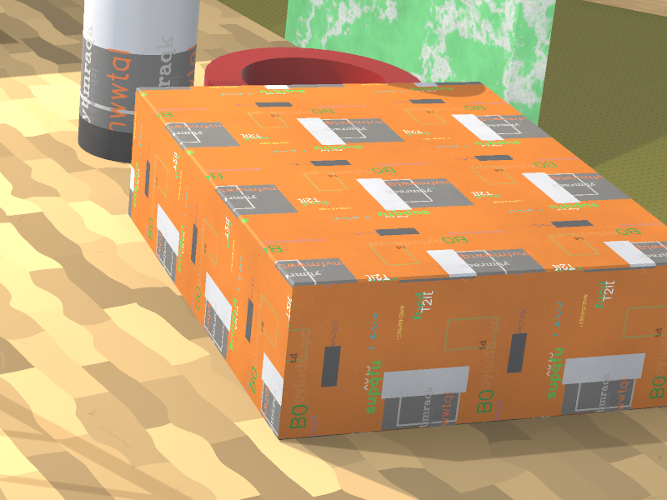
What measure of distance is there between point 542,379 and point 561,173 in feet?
0.359

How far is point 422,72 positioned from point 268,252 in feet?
7.266

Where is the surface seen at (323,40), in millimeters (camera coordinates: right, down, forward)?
(-17, -338, 3076)

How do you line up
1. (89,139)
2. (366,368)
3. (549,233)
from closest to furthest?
(366,368)
(549,233)
(89,139)

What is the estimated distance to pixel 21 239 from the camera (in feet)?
2.612

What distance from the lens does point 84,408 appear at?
2.176 feet

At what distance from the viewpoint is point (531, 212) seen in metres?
0.717

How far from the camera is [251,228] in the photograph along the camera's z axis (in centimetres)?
67.4

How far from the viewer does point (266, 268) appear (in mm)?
658

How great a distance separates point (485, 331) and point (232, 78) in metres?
0.321

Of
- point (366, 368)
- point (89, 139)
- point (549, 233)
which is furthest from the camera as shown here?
point (89, 139)

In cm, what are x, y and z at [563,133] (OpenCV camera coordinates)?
(36.8, -18.7, 305.9)

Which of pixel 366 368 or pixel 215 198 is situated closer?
pixel 366 368

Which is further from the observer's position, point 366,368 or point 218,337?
point 218,337

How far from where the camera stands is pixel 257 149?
751 mm

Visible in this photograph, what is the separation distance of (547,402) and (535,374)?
0.013 metres

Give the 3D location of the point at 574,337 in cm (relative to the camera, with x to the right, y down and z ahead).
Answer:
(8.6, 3.1, 68.1)

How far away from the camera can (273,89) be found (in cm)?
82.4

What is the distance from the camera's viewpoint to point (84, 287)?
757 mm

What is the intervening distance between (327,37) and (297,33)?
93 millimetres

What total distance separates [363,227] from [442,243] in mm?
29

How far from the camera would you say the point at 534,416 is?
0.689 meters

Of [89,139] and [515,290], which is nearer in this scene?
[515,290]
